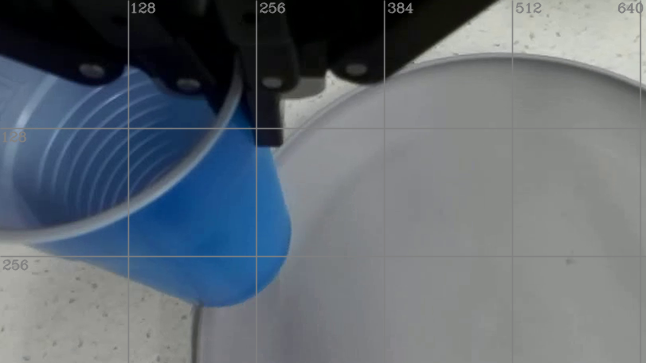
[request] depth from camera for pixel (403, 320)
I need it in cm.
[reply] The camera is separated from pixel (403, 320) by 26.1 centimetres.
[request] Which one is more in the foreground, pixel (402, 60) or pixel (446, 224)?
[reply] Looking at pixel (402, 60) and pixel (446, 224), what sits nearer the lens is pixel (402, 60).
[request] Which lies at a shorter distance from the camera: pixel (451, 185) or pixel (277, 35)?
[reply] Looking at pixel (451, 185) and pixel (277, 35), the camera sits closer to pixel (277, 35).
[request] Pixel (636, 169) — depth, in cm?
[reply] In camera coordinates, pixel (636, 169) has a depth of 26.4 centimetres.
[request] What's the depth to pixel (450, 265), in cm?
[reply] From the viewpoint of this photo, pixel (450, 265) is 26.6 centimetres away.
